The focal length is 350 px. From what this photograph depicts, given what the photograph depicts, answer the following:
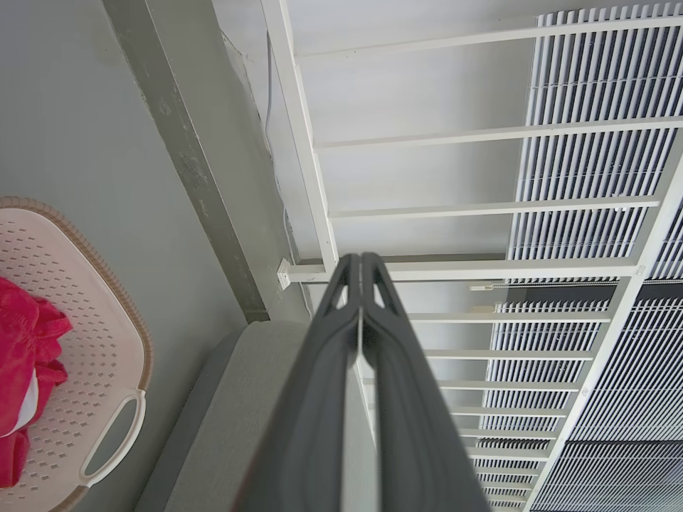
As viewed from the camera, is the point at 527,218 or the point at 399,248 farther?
the point at 399,248

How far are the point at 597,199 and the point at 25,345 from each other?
42.65 inches

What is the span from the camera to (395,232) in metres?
1.16

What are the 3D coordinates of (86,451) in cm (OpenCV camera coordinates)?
(-28.2, 21.7, 38.5)

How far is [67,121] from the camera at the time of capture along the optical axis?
19.45 inches

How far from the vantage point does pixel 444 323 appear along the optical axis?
1.21m

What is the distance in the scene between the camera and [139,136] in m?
0.63

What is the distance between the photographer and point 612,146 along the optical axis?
0.78 meters

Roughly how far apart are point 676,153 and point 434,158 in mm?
557

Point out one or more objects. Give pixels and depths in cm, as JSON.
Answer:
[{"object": "laundry basket", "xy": [107, 312], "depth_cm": 43.9}]

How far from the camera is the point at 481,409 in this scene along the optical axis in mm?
1383

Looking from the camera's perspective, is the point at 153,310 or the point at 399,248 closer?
the point at 153,310

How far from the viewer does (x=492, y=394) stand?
4.427ft

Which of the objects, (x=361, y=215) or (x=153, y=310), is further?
(x=361, y=215)

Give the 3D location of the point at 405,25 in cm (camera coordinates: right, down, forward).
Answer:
(15.5, -55.8, 81.8)

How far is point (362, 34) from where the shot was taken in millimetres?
840

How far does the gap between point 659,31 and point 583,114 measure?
0.666 ft

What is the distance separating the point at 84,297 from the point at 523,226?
96.2 centimetres
